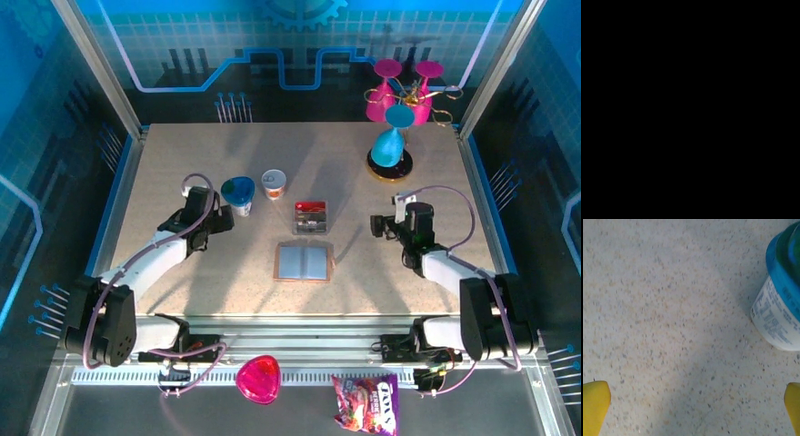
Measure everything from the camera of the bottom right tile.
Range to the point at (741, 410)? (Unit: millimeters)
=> 173 millimeters
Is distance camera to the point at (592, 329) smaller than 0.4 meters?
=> Yes
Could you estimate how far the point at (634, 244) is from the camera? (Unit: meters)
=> 0.221 meters
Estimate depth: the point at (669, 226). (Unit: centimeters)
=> 22.9 centimeters
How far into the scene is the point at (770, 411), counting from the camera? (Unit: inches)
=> 6.8 inches
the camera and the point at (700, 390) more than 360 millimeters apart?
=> No
